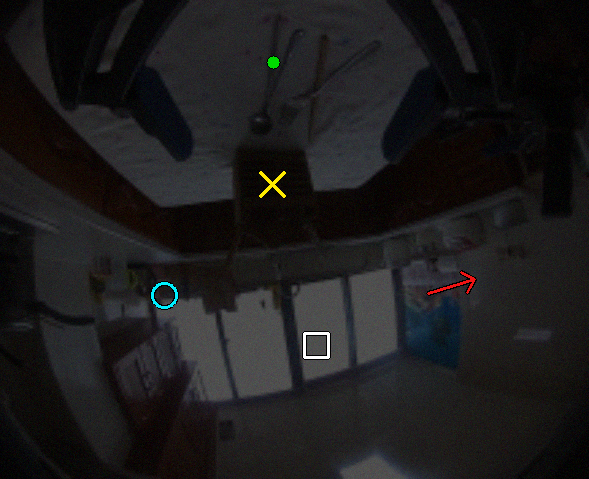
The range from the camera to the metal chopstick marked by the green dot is twenty-one centimetres.
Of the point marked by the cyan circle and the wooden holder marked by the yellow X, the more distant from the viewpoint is the point marked by the cyan circle.
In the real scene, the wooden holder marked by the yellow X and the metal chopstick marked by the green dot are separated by twenty-three centimetres, point to point.
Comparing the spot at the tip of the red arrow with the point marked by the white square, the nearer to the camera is the spot at the tip of the red arrow.
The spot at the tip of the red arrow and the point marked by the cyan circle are two hundred sixty-one centimetres apart.
